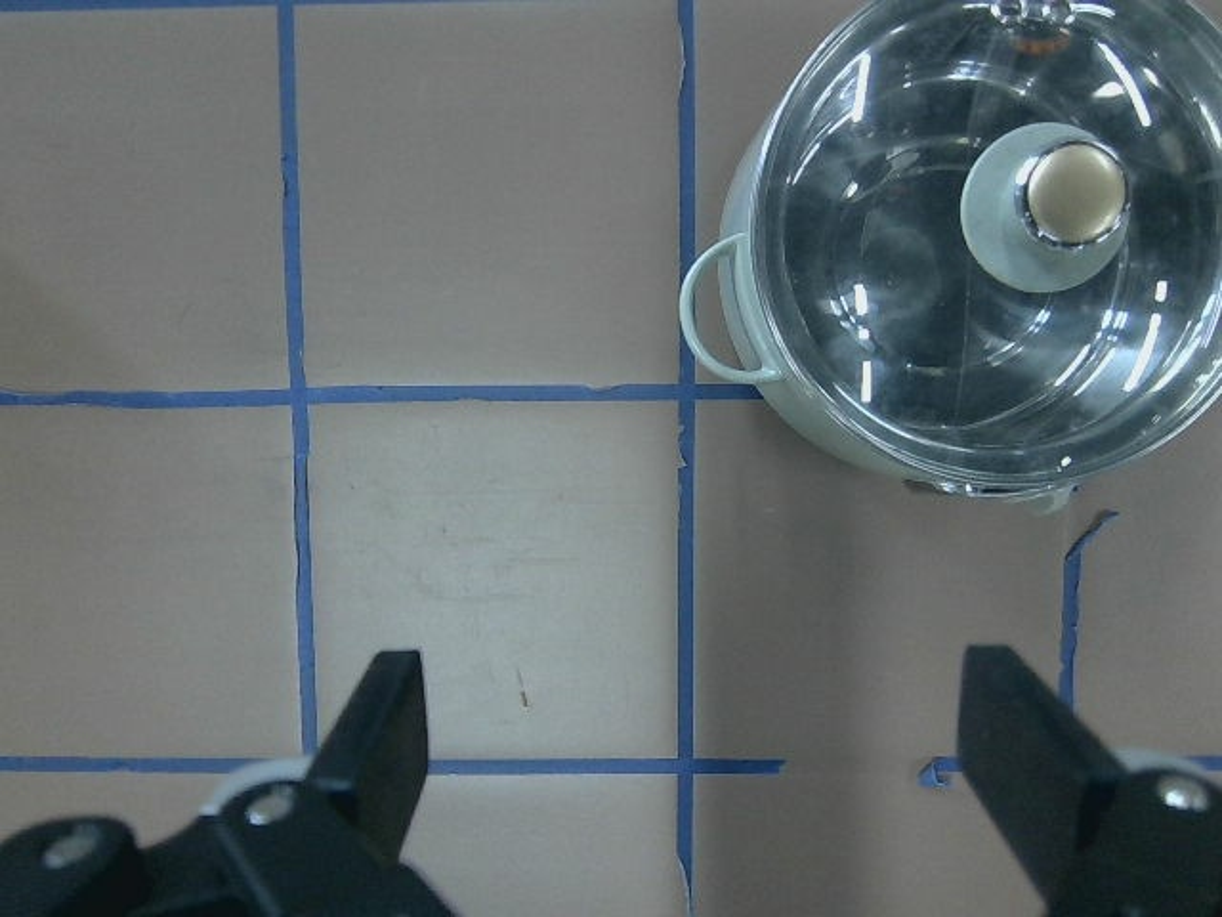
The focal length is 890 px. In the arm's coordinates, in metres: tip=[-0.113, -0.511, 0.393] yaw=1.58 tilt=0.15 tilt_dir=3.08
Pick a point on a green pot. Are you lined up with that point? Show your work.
Green pot: pixel (768, 373)
Spot straight below the gripper: (654, 481)
Gap right in the picture ≈ 0.053 m
Gap up in the picture ≈ 0.062 m
Picture right, in the arm's axes = (cos(yaw), sin(yaw)) = (cos(1.58), sin(1.58)) = (-0.009, 1.000)
Picture up, in the arm's axes = (-sin(yaw), cos(yaw)) = (-1.000, -0.009)
Move = gap right × picture right + gap up × picture up = 0.053 × (-0.009, 1.000) + 0.062 × (-1.000, -0.009) = (-0.062, 0.052) m
Goal = tip + move = (-0.113, -0.511) + (-0.062, 0.052) = (-0.175, -0.459) m
Distance to move = √((-0.062)² + 0.052²) = 0.081 m
Lined up (within 0.02 m)? 0.081 ≥ 0.02, so no
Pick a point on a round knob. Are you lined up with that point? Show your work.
Round knob: pixel (1070, 191)
Spot straight below the gripper: (654, 481)
Gap right in the picture ≈ 0.158 m
Gap up in the picture ≈ 0.128 m
Picture right, in the arm's axes = (cos(yaw), sin(yaw)) = (cos(1.58), sin(1.58)) = (-0.009, 1.000)
Picture up, in the arm's axes = (-sin(yaw), cos(yaw)) = (-1.000, -0.009)
Move = gap right × picture right + gap up × picture up = 0.158 × (-0.009, 1.000) + 0.128 × (-1.000, -0.009) = (-0.129, 0.157) m
Goal = tip + move = (-0.113, -0.511) + (-0.129, 0.157) = (-0.242, -0.354) m
Distance to move = √((-0.129)² + 0.157²) = 0.203 m
Lined up (within 0.02 m)? 0.203 ≥ 0.02, so no
